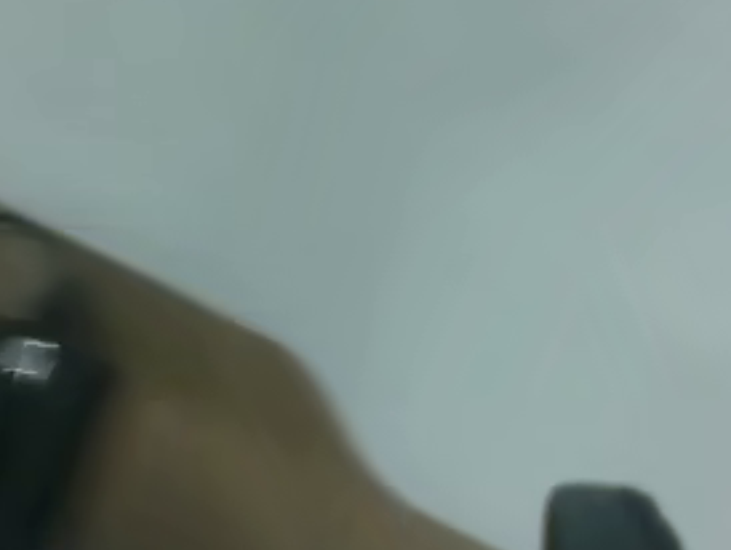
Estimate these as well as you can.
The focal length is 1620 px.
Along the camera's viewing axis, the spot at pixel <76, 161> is 491 mm out.
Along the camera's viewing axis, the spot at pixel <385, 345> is 460 mm out.
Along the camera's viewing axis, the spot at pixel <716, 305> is 445 mm out.
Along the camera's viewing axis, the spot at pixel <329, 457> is 456 mm out.
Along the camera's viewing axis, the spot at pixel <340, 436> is 456 mm out.
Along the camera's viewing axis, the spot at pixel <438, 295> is 460 mm out.
